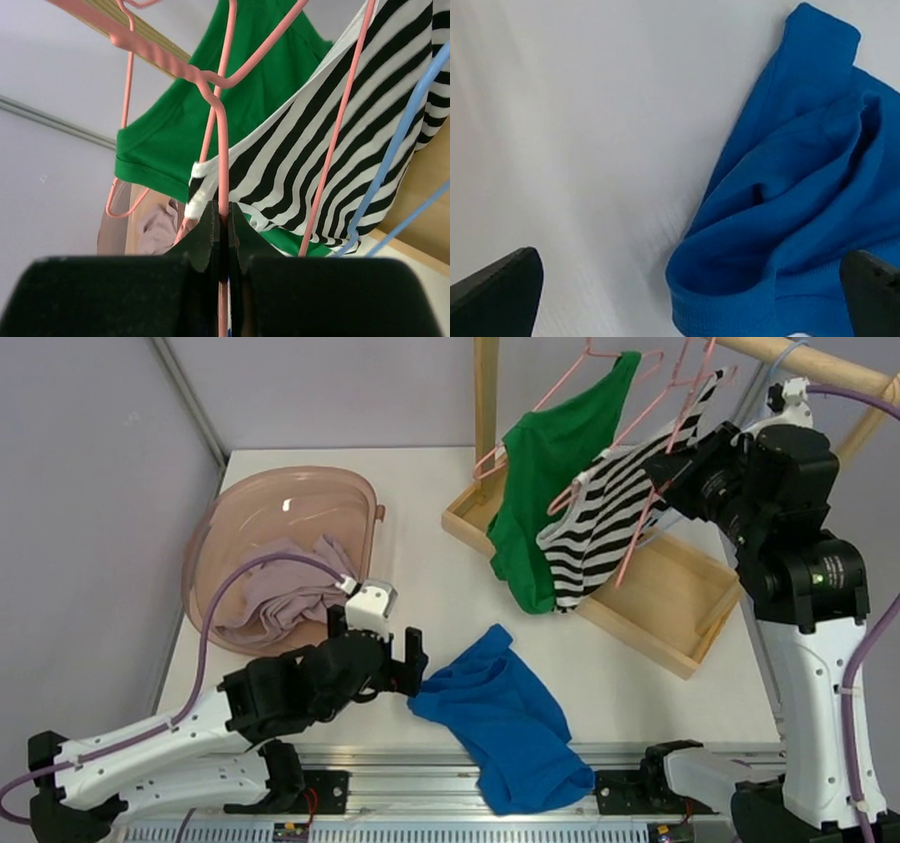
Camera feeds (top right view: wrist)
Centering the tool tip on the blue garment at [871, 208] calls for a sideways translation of 11.0 centimeters right.
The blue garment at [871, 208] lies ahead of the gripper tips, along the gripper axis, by 12.8 centimeters.
